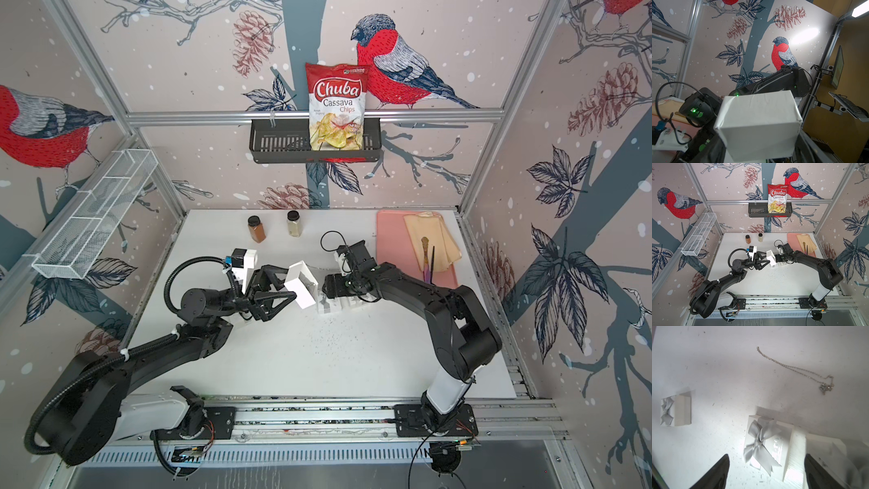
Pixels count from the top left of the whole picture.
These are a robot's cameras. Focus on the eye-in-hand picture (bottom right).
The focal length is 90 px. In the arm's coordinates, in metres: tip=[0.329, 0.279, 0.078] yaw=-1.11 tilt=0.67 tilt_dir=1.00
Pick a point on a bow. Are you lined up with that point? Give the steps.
Bow: at (665, 412)
Going straight down, the gripper lands at: (778, 446)
Error right in the picture: about -0.283 m
Error up in the picture: about 0.049 m
Picture right, in the arm's axes = (cos(yaw), sin(yaw)) = (cos(-1.11), sin(-1.11)) = (0.445, -0.896)
Picture up, in the arm's axes = (-sin(yaw), cos(yaw)) = (0.896, 0.445)
Move = error right * picture right + error up * picture up = -0.283 * (0.445, -0.896) + 0.049 * (0.896, 0.445) = (-0.082, 0.275) m
Target = tip + move = (0.329, 0.279) + (-0.082, 0.275) = (0.247, 0.554) m
Distance to move = sqrt((-0.082)^2 + 0.275^2) = 0.287 m
Lined up (within 0.02 m)? 0.287 >= 0.02, so no
